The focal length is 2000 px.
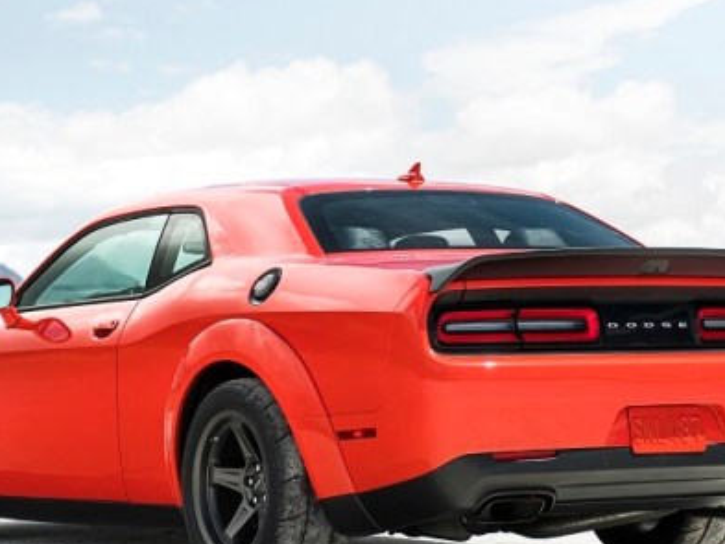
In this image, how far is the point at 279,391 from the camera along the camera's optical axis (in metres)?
7.16

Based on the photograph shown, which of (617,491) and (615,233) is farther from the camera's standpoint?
(615,233)

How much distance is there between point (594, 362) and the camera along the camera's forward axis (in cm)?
702

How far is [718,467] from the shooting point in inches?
289

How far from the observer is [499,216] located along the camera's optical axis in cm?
829

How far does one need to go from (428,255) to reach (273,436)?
2.88ft

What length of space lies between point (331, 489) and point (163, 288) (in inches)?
55.8

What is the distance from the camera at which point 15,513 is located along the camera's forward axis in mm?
9142

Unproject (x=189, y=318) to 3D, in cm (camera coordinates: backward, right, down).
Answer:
(-774, -67, 18)

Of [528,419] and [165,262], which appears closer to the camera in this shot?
[528,419]

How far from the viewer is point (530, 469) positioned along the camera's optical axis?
689 centimetres

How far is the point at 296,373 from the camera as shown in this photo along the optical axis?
712 cm

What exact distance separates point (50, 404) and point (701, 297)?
2.93 m

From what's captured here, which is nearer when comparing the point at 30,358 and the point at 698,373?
the point at 698,373

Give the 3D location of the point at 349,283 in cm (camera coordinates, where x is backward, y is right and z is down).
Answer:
(-708, -5, 4)

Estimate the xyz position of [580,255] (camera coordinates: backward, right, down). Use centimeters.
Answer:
(-696, 76, -6)

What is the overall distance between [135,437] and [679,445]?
221cm

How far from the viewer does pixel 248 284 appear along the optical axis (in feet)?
24.7

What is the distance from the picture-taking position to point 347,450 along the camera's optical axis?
22.9 feet

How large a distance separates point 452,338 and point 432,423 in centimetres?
31

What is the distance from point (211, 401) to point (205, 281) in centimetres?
54
